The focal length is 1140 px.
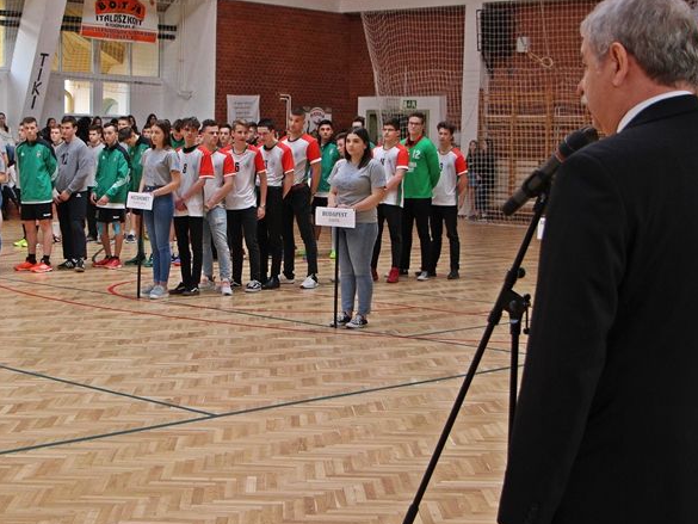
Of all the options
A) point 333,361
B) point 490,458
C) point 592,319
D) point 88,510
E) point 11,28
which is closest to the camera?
point 592,319

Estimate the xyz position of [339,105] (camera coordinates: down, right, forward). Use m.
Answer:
(-3.77, -0.23, 27.63)

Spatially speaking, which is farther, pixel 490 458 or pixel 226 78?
pixel 226 78

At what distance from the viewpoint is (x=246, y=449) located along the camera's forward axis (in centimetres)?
584

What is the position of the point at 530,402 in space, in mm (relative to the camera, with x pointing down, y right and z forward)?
(241, 310, 1972)

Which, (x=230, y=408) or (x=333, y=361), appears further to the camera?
(x=333, y=361)

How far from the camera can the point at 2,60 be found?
79.2 feet

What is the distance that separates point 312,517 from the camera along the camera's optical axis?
4.79 metres

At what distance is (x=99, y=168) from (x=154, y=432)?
27.3 feet

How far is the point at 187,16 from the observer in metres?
25.7

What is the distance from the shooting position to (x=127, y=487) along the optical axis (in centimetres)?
509

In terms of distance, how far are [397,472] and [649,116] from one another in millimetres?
3687

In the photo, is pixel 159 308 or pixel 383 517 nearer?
pixel 383 517

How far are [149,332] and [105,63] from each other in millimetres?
17422

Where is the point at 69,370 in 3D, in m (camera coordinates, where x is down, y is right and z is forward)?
(0.75, -1.92, 7.78)

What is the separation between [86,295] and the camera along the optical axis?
1178 cm

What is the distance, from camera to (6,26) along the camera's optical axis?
2383 centimetres

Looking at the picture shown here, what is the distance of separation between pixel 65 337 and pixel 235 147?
3575 millimetres

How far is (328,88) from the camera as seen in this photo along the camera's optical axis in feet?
89.9

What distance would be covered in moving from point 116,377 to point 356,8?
20.1 m

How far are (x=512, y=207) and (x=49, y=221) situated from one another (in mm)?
11318

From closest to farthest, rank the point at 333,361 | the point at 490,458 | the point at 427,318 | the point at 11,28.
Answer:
the point at 490,458
the point at 333,361
the point at 427,318
the point at 11,28

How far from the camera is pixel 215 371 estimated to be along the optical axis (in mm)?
7866
